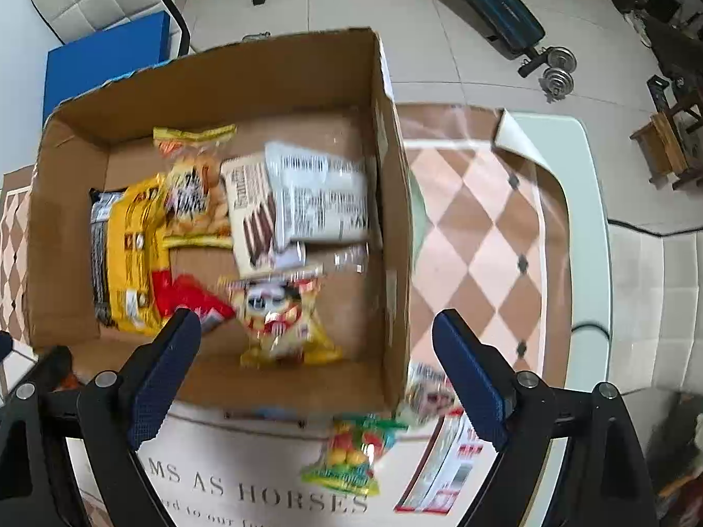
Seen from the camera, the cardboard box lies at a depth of 11 in.
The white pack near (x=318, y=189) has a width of 3 in.
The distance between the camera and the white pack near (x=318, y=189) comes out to 10 in.
